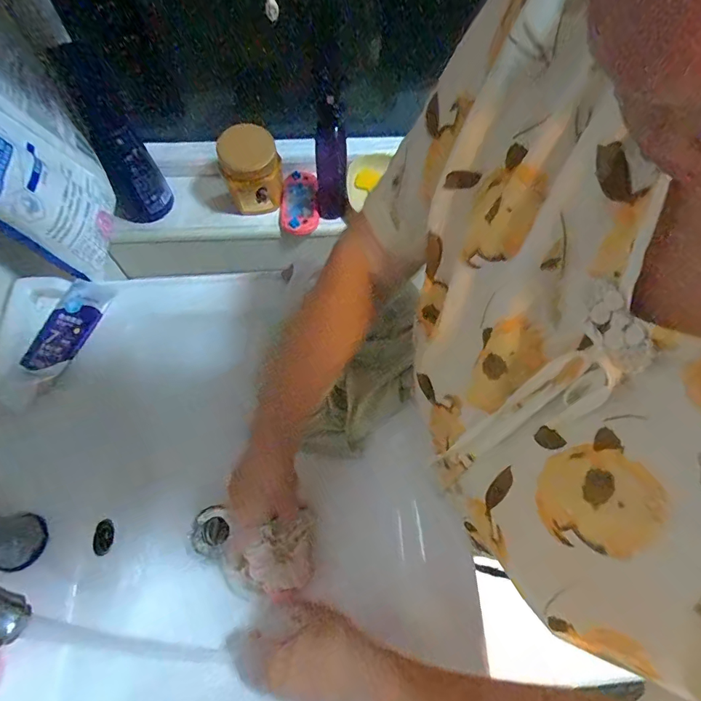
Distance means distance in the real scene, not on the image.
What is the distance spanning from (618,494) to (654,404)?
56 mm

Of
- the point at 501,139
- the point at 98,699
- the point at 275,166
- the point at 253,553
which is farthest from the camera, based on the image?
the point at 275,166

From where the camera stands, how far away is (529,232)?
0.235 meters

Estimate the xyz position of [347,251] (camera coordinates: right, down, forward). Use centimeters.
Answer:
(-0.3, -10.3, 43.3)

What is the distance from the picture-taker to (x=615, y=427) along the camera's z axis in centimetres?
22.5

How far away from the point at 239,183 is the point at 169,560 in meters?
0.539

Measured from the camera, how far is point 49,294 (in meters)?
0.514

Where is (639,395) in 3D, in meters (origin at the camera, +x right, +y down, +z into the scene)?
(0.141, 0.022, 0.204)

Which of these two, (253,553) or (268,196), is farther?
(268,196)

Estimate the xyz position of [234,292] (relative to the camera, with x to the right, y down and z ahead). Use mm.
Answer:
(-147, -73, 530)

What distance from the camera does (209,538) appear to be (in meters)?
0.531

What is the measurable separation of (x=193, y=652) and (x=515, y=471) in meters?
0.394

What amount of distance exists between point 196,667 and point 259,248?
58.8 cm

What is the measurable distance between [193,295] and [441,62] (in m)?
0.587

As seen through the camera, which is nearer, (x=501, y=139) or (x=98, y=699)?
(x=501, y=139)

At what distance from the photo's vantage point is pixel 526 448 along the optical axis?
0.904 feet

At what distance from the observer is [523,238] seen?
0.784ft

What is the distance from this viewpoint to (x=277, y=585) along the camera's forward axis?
48.1 centimetres

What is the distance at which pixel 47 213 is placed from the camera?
1.451 feet

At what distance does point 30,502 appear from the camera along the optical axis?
444 millimetres

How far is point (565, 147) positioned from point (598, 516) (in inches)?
7.71

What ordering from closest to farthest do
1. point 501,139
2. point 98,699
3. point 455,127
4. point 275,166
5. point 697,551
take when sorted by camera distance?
point 697,551
point 501,139
point 455,127
point 98,699
point 275,166

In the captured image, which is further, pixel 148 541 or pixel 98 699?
pixel 148 541
